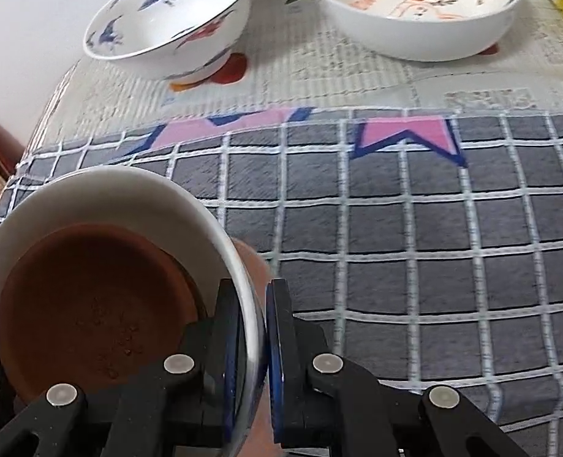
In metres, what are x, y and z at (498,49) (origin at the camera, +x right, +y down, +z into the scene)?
(0.205, -0.158, 0.278)

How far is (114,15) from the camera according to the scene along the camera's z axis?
33.0 centimetres

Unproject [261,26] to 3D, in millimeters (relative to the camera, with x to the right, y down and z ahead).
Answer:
(-19, -218, 367)

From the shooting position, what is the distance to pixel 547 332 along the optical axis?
0.577 ft

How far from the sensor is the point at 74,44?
42.8cm

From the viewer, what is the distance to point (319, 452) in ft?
0.563

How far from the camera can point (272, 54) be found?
338 millimetres

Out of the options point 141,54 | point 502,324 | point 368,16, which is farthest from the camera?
point 141,54

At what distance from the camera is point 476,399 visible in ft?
0.537

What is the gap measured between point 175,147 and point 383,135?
0.159 m

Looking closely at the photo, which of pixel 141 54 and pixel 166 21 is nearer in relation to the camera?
pixel 141 54

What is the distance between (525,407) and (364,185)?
0.174m

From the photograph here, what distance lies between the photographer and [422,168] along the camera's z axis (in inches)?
9.54

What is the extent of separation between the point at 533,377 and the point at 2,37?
2.321ft

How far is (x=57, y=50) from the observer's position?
434 mm

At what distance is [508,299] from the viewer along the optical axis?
7.57 inches

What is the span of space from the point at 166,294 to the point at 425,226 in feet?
0.556

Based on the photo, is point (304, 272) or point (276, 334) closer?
point (276, 334)

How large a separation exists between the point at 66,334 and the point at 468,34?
0.978ft

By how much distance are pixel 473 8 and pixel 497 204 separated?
21.0 centimetres

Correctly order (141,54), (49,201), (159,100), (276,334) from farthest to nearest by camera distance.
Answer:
1. (159,100)
2. (141,54)
3. (49,201)
4. (276,334)

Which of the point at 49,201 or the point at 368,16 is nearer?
the point at 49,201

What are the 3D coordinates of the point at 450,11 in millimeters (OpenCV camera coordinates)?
(168, -202, 294)
